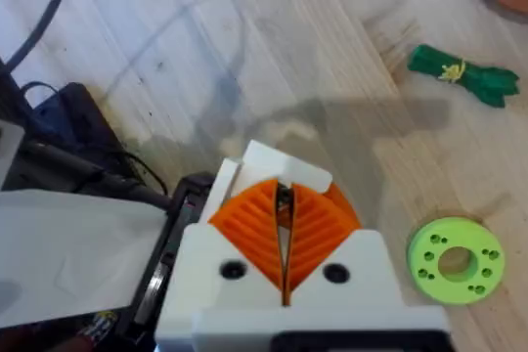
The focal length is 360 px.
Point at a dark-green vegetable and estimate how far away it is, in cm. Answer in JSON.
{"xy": [464, 72], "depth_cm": 32.5}
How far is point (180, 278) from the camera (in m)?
0.116
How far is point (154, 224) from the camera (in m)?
0.198
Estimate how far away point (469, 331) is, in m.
0.386
